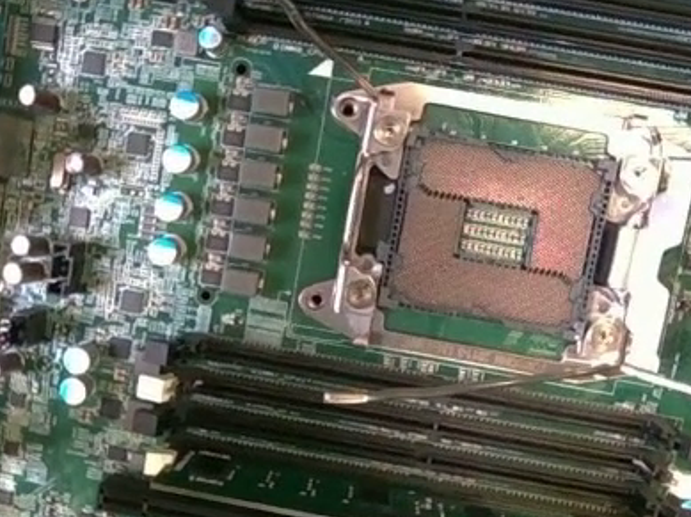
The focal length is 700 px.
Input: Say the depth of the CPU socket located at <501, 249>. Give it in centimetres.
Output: 20.1cm
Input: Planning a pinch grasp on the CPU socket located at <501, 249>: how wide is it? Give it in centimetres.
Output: 8.7cm
